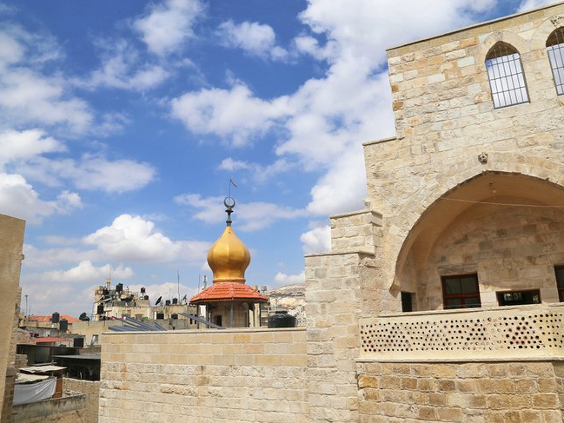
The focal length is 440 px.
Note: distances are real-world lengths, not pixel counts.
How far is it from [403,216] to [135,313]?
115 ft

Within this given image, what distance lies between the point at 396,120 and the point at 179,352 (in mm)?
6391

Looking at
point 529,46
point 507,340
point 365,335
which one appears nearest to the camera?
point 507,340

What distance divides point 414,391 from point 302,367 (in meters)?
1.95

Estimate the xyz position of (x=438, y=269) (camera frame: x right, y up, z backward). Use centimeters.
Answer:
(355, -132, -993)

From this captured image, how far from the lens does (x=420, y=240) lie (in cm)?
978

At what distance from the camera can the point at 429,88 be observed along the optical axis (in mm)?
8933

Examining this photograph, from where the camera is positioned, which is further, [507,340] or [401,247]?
[401,247]

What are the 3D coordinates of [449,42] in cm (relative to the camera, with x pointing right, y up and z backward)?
(342, 343, -890)

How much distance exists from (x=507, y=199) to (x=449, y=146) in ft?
6.52

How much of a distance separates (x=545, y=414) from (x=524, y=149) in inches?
178

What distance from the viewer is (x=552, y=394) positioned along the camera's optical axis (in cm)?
543

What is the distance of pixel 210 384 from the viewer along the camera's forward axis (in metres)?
8.19

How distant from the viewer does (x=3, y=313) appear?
809cm

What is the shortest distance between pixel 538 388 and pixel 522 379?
195 mm

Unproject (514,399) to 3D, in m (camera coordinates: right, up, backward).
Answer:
(3.01, -2.44, -5.63)

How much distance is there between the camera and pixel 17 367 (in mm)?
18476

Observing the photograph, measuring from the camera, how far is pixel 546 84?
7.98 metres

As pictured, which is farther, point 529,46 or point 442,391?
point 529,46

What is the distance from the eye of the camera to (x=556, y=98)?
25.7 ft

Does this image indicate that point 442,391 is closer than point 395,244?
Yes

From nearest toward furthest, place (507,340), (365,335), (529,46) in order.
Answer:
(507,340), (365,335), (529,46)

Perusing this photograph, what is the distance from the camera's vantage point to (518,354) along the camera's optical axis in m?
5.73
